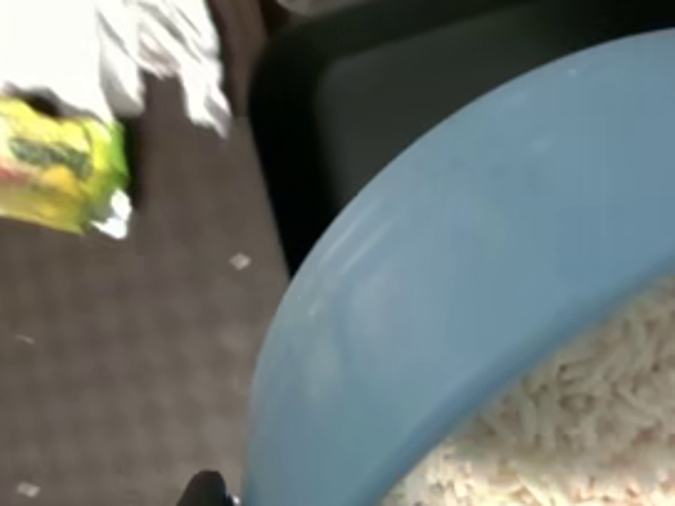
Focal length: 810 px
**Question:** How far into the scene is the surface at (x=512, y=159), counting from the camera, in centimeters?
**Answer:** It's roughly 8cm from the lens.

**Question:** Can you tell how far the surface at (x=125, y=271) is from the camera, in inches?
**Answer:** That's 12in.

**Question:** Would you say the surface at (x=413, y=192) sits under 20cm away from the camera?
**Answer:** yes

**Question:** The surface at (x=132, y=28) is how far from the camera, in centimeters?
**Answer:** Somewhere near 28cm.

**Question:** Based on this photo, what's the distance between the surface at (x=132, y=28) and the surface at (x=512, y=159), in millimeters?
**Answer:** I get 224mm.

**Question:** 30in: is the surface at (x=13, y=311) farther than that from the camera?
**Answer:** no

